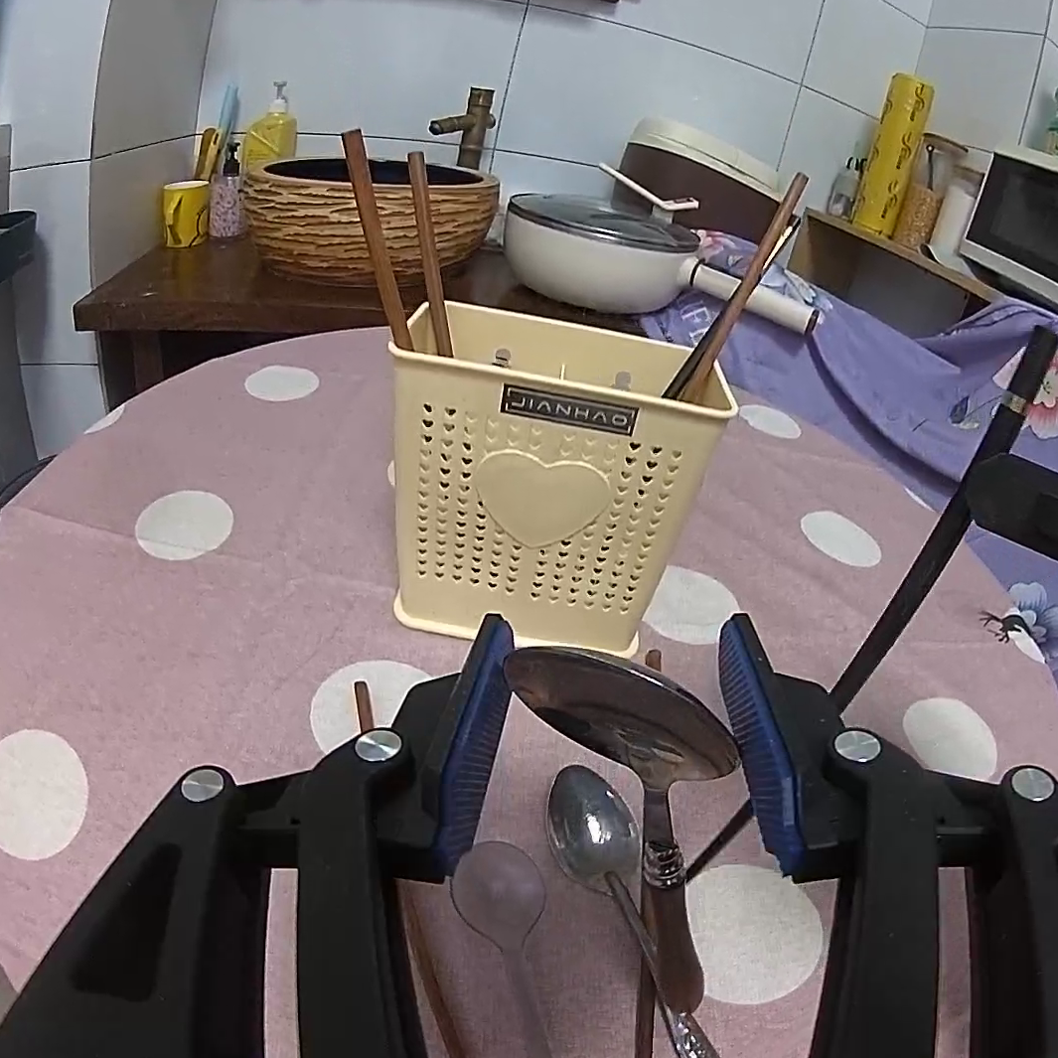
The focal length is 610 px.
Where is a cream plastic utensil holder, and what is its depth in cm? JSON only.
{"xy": [545, 487], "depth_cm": 25.9}
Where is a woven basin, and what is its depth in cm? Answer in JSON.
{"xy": [303, 213], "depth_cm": 63.3}
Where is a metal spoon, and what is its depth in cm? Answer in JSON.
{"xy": [595, 840], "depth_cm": 21.0}
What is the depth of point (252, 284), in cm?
68.4
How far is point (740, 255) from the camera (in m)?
0.898
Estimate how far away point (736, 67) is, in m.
1.040
